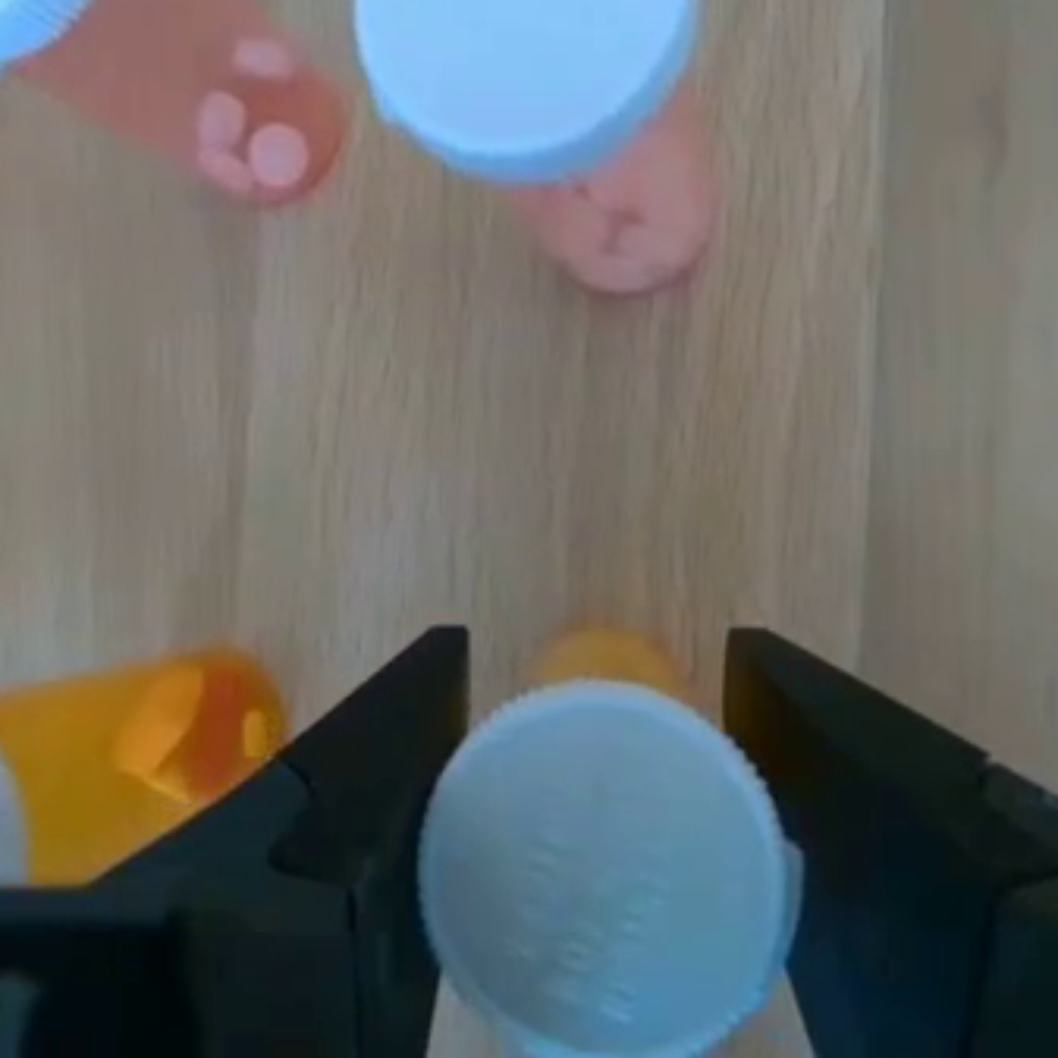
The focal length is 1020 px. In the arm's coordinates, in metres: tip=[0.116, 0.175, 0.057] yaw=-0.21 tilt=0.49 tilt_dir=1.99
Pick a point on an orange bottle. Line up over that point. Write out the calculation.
Orange bottle: pixel (604, 839)
Going straight down, the gripper lands at: (613, 653)
Offset right in the picture: about 0.008 m
Offset up in the picture: about -0.008 m
Picture right, in the arm's axes = (cos(yaw), sin(yaw)) = (cos(-0.21), sin(-0.21)) = (0.978, -0.208)
Picture up, in the arm's axes = (-sin(yaw), cos(yaw)) = (0.208, 0.978)
Move = offset right * picture right + offset up * picture up = 0.008 * (0.978, -0.208) + (-0.008) * (0.208, 0.978) = (0.006, -0.009) m
New position = tip + move = (0.116, 0.175) + (0.006, -0.009) = (0.122, 0.166) m
Length of the move = sqrt(0.006^2 + (-0.009)^2) = 0.011 m
Lined up to begin with (within 0.02 m)? 0.011 < 0.02, so yes
